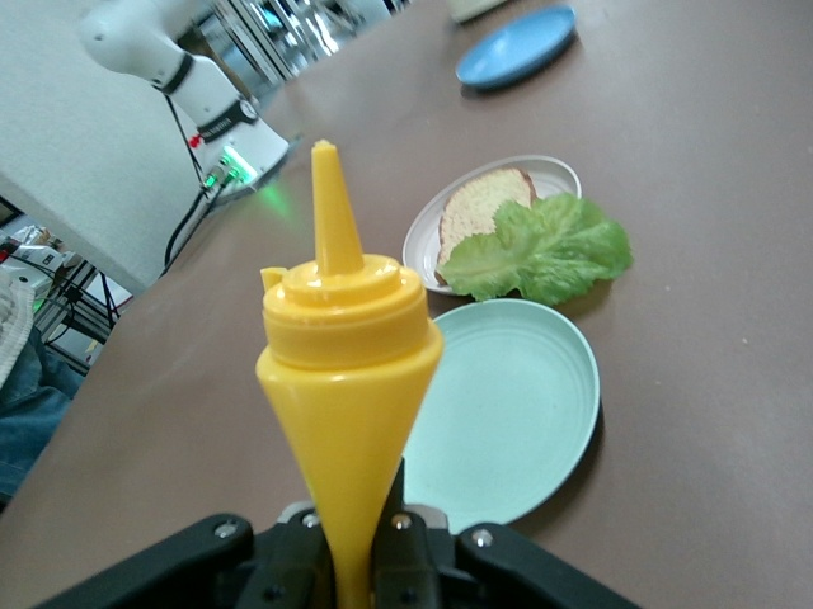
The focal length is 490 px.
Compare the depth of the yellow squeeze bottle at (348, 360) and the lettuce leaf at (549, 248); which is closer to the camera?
The yellow squeeze bottle is nearer.

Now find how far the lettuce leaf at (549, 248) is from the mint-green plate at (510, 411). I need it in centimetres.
My estimate is 15 centimetres.

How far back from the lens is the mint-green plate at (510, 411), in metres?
I'd say 0.38 metres.

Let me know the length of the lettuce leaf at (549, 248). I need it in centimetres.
Somewhere around 16 centimetres.

